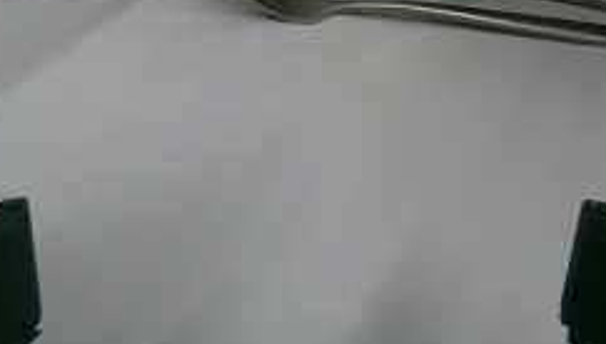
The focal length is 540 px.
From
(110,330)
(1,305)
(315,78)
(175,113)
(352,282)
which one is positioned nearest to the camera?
(1,305)

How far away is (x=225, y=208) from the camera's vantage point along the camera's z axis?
158mm

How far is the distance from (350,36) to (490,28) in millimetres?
65

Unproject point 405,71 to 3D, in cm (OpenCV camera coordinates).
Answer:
(3.9, -3.9, 21.4)

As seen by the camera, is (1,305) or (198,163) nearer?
(1,305)

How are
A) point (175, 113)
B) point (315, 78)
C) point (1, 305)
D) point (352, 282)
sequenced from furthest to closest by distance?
point (315, 78)
point (175, 113)
point (352, 282)
point (1, 305)

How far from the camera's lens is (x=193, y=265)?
0.14m

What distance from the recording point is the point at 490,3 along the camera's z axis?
0.26m

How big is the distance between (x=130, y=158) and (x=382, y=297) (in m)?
0.09

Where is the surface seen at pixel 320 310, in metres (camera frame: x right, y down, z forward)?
(0.004, 0.037, 0.144)

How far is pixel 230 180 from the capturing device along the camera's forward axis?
0.17 meters

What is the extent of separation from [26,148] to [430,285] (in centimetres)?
12.6

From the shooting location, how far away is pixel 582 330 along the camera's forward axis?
84 millimetres

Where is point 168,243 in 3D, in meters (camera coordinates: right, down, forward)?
(-0.038, 0.020, 0.147)

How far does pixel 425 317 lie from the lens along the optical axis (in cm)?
15.0

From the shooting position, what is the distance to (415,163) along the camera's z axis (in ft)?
0.61

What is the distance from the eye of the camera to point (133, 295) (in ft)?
0.45

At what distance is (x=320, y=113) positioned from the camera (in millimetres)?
191

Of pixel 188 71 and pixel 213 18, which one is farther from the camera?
pixel 213 18

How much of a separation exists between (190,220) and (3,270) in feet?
0.27

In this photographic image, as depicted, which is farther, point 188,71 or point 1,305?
point 188,71

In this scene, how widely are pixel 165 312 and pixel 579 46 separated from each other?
0.696ft

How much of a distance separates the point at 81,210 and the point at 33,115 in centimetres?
4.1
